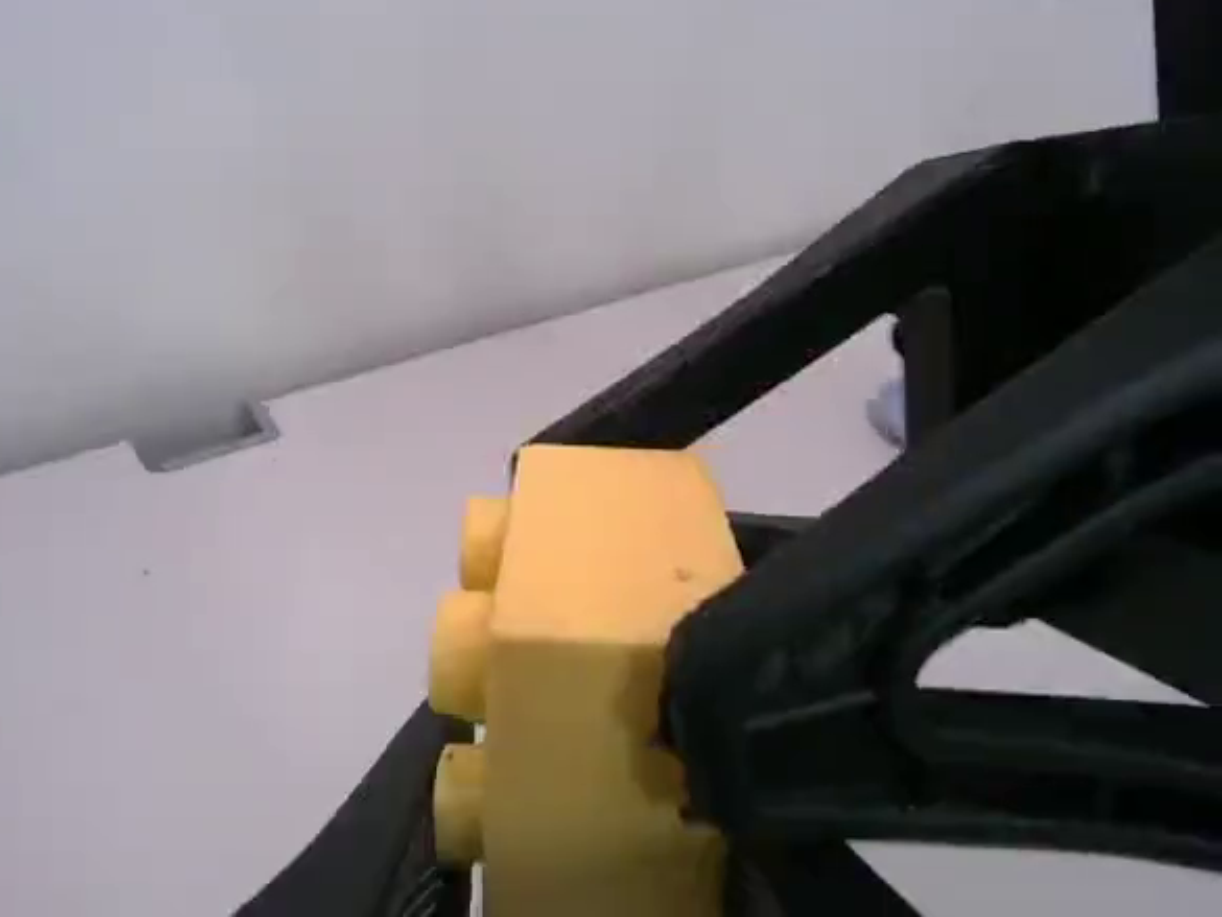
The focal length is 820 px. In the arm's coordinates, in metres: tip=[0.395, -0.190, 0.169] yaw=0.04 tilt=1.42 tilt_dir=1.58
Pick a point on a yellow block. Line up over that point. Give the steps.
Yellow block: pixel (606, 606)
Where the gripper would land: (575, 719)
Gap right in the image ≈ -0.004 m
Gap up in the image ≈ -0.018 m (measured parallel to the ground, though from here the point appears above the landing spot)
Image right, in the arm's axes = (cos(yaw), sin(yaw)) = (cos(0.04), sin(0.04)) = (0.999, 0.040)
Image up, in the arm's axes = (-sin(yaw), cos(yaw)) = (-0.040, 0.999)
Move = gap right × image right + gap up × image up = -0.004 × (0.999, 0.040) + (-0.018) × (-0.040, 0.999) = (-0.003, -0.018) m
Target = tip + move = (0.395, -0.190) + (-0.003, -0.018) = (0.392, -0.208) m
Distance to move = √((-0.003)² + (-0.018)²) = 0.018 m
Lined up before the move (within 0.02 m)? 0.018 < 0.02, so yes
